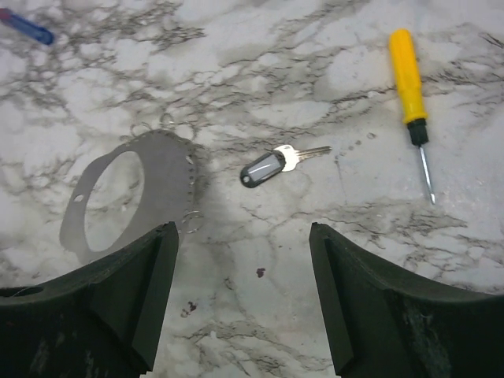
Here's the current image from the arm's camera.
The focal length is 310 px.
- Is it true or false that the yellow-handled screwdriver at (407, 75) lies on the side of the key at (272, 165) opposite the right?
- False.
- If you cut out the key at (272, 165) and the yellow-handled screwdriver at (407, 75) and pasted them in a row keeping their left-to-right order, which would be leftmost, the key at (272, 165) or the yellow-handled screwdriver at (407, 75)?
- The key.
